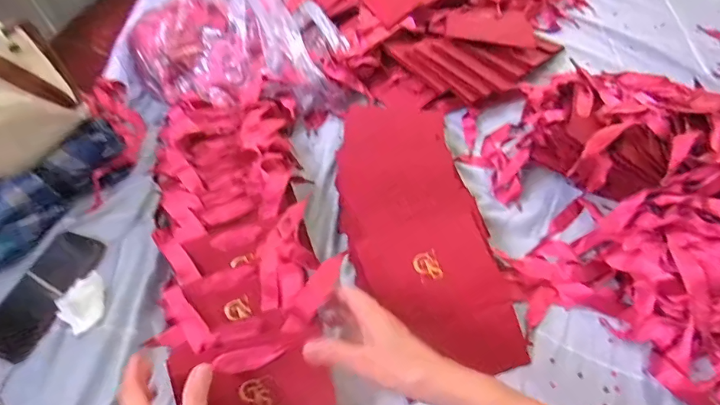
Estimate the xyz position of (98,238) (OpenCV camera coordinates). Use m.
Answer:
(-0.351, 0.048, 0.614)

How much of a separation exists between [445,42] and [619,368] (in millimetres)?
508

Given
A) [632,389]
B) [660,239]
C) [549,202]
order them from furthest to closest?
[549,202] > [660,239] > [632,389]

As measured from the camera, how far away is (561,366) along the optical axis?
0.49m

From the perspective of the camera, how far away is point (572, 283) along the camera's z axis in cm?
53.3

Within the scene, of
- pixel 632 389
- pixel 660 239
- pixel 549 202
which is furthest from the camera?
pixel 549 202

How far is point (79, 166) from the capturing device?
641mm

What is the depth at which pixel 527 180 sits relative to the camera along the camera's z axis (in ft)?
2.04

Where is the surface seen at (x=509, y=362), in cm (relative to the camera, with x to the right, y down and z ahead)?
(16.0, 17.2, 49.1)

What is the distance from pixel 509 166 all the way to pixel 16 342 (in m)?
0.66

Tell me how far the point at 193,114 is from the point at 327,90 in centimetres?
20.0

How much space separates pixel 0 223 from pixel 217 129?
29.6 cm

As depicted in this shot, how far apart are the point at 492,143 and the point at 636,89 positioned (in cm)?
19.3

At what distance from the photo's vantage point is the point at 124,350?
510mm

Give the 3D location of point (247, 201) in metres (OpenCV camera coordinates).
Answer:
(-0.141, -0.001, 0.575)

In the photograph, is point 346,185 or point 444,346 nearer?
point 444,346

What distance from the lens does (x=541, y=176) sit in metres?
0.62

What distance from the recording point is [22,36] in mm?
575

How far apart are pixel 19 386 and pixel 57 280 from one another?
125 millimetres

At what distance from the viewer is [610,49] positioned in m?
0.78

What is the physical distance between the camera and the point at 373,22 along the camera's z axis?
2.544 feet

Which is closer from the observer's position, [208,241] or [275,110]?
[208,241]

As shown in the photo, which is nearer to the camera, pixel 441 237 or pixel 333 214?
pixel 441 237
